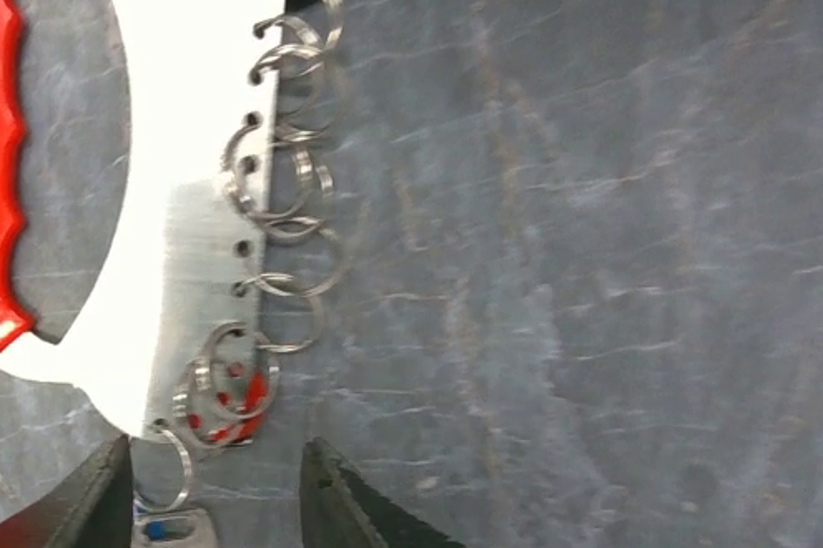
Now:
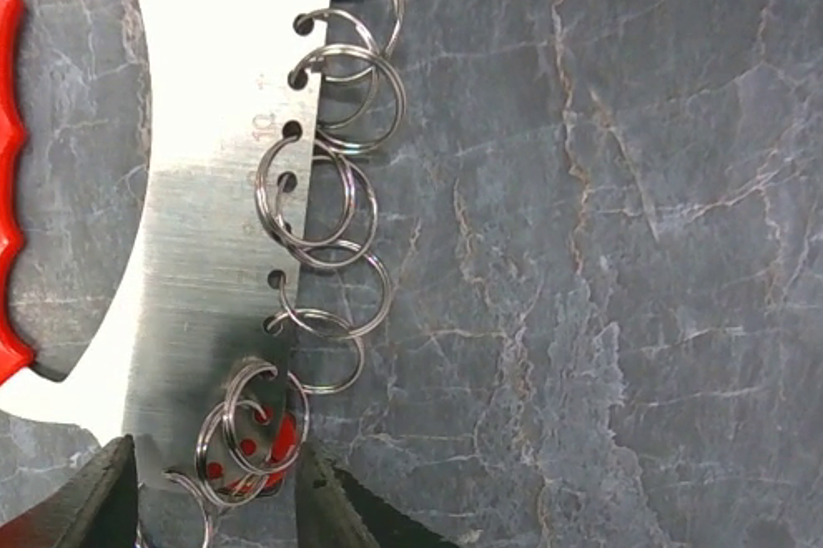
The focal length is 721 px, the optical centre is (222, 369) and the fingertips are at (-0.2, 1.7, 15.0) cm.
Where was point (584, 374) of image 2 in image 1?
[521, 331]
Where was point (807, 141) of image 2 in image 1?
[700, 123]
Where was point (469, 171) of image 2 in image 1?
[408, 154]
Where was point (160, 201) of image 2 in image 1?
[139, 183]
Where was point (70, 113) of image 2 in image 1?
[64, 112]
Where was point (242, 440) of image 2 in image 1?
[217, 392]
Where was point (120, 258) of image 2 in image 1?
[107, 235]
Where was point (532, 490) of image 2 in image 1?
[480, 439]
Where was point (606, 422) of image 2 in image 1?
[542, 375]
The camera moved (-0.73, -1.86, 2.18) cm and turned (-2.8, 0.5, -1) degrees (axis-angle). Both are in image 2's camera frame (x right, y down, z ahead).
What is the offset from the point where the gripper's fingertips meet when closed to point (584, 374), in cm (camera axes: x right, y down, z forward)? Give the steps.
Match in image 1: (521, 331)
Lens distortion: small
Without the rotation = (521, 331) rotated by (2.8, -0.5, 1) degrees = (516, 301)
Parallax in y = 301 - 374 = -73 px
Pixels from centre = 301 - 369 = -68 px
Depth = (focal length · move down - pixels from centre · move ahead) / parallax = (721 · (-1.86) - (-68) · 2.18) / (-73) = (-1341.06 - (-148.24)) / (-73) = -1192.82 / (-73) = 16.3 cm
Right of the camera = (x - centre x) · depth / focal length = (584 - 222) · 16.3 / 721 = 8.2 cm
Down from the camera = (y - centre y) · depth / focal length = (374 - 369) · 16.3 / 721 = 0.1 cm
Offset = (right, down, depth) - fingertips = (8.2, 0.1, 16.3) - (-0.2, 1.7, 15.0) = (8.4, -1.6, 1.3) cm
Between the fingers? no
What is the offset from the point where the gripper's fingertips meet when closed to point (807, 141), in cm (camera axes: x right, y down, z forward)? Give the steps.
Match in image 1: (700, 123)
Lens distortion: small
Without the rotation = (700, 123) rotated by (2.8, -0.5, 1) degrees = (704, 93)
Parallax in x = 704 - 807 = -103 px
Pixels from centre = 704 - 222 = 482 px
Depth = (focal length · move right - pixels from centre · move ahead) / parallax = (721 · (-0.73) - 482 · 2.18) / (-103) = (-526.33 - 1050.76) / (-103) = -1577.09 / (-103) = 15.3 cm
Right of the camera ≈ 12.6 cm
Down from the camera ≈ -4.9 cm
Offset = (right, down, depth) - fingertips = (12.6, -4.9, 15.3) - (-0.2, 1.7, 15.0) = (12.8, -6.6, 0.3) cm
Between the fingers? no
